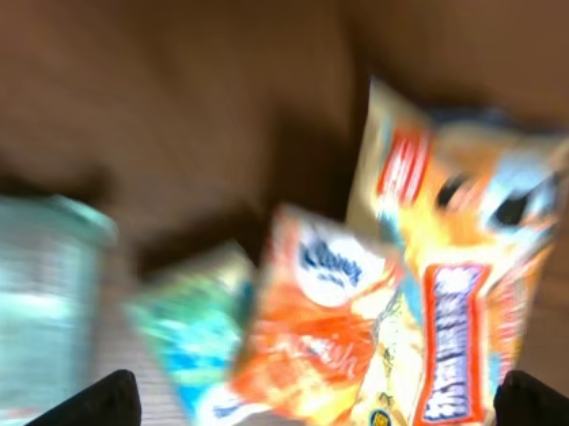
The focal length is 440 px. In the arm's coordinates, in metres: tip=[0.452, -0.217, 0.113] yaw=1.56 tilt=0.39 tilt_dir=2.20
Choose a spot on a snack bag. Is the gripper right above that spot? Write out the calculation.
Snack bag: at (330, 277)
Spot straight below the gripper: (254, 298)
Gap right in the image: about 0.026 m
Gap up in the image: about 0.007 m
Image right, in the arm's axes = (cos(yaw), sin(yaw)) = (cos(1.56), sin(1.56)) = (0.011, 1.000)
Image up, in the arm's axes = (-sin(yaw), cos(yaw)) = (-1.000, 0.011)
Move = gap right * image right + gap up * image up = 0.026 * (0.011, 1.000) + 0.007 * (-1.000, 0.011) = (-0.007, 0.026) m
New position = tip + move = (0.452, -0.217) + (-0.007, 0.026) = (0.445, -0.191) m
Length of the move = sqrt((-0.007)^2 + 0.026^2) = 0.027 m
Lined up (within 0.02 m)? 0.027 >= 0.02, so no
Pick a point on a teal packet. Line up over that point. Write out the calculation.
Teal packet: at (189, 310)
Spot straight below the gripper: (254, 298)
Gap right in the image: about -0.022 m
Gap up in the image: about -0.012 m
Image right, in the arm's axes = (cos(yaw), sin(yaw)) = (cos(1.56), sin(1.56)) = (0.011, 1.000)
Image up, in the arm's axes = (-sin(yaw), cos(yaw)) = (-1.000, 0.011)
Move = gap right * image right + gap up * image up = -0.022 * (0.011, 1.000) + (-0.012) * (-1.000, 0.011) = (0.012, -0.022) m
New position = tip + move = (0.452, -0.217) + (0.012, -0.022) = (0.464, -0.239) m
Length of the move = sqrt(0.012^2 + (-0.022)^2) = 0.025 m
Already lined up (within 0.02 m)? 0.025 >= 0.02, so no
